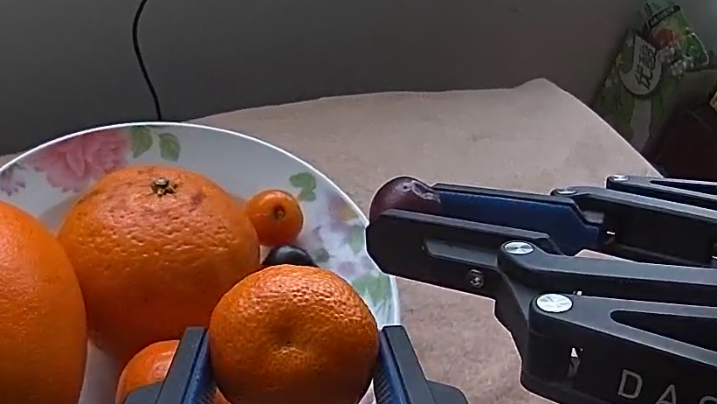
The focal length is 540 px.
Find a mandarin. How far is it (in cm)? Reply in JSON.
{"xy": [289, 365], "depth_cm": 10.1}
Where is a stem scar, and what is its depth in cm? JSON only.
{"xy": [163, 187], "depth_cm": 17.2}
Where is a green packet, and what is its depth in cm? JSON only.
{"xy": [656, 59], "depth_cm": 63.5}
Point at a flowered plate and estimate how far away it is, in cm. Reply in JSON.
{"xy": [62, 164], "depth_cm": 22.4}
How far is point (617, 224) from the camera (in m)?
0.143
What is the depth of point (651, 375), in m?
0.072
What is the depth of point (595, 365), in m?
0.081
